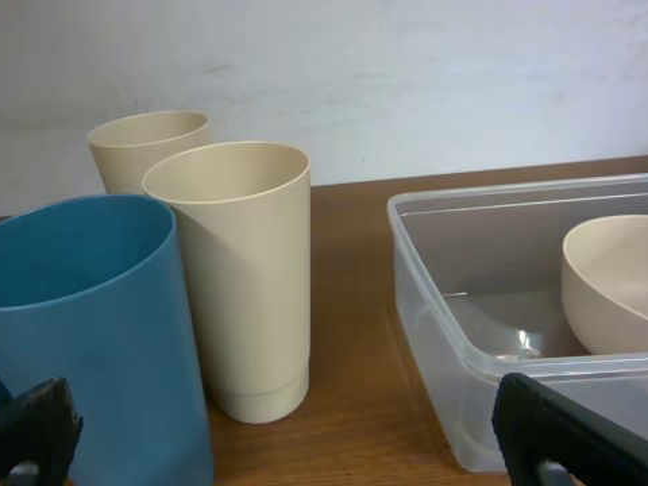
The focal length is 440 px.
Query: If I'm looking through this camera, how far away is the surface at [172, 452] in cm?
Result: Roughly 21.0 centimeters.
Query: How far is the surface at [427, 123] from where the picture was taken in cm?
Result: Roughly 63.0 centimeters.
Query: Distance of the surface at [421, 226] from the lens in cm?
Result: Roughly 36.4 centimeters.
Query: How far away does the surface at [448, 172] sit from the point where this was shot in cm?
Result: Roughly 67.0 centimeters.
